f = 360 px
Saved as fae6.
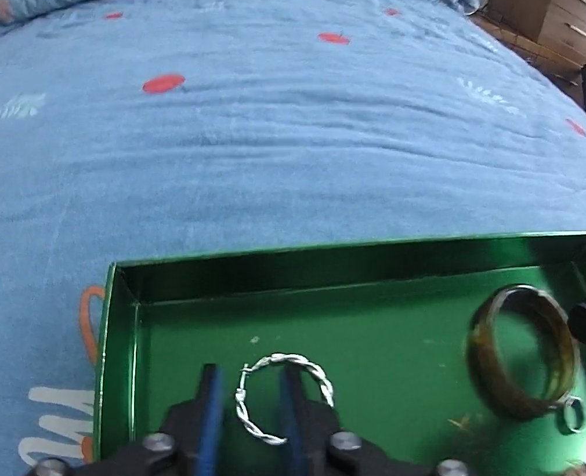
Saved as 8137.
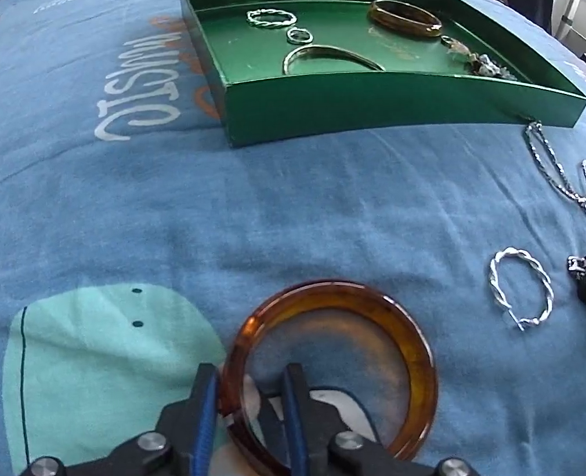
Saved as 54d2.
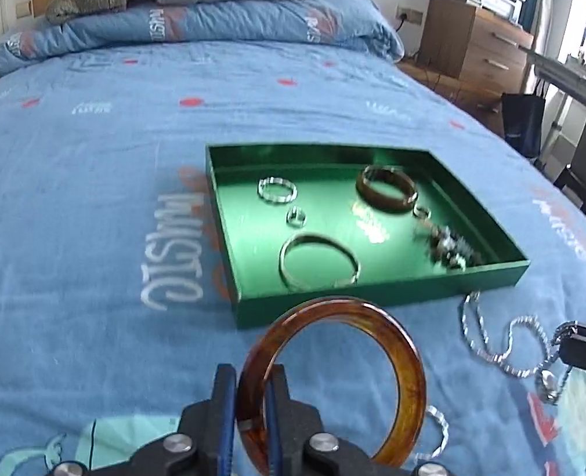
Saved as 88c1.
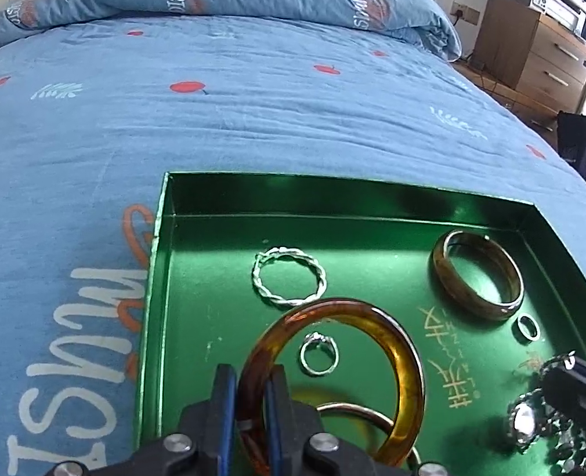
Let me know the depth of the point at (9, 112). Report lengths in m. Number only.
0.32
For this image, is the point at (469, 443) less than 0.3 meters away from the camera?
yes
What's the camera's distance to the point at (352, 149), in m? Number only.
0.33
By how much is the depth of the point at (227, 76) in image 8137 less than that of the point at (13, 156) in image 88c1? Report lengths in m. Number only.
0.05
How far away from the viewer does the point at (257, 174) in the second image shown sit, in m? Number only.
0.16
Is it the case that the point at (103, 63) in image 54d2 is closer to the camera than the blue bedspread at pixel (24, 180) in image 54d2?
no
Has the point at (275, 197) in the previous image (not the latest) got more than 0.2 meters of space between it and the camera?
yes
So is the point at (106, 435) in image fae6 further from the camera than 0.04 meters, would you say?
yes
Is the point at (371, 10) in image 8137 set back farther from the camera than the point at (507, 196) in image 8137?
yes
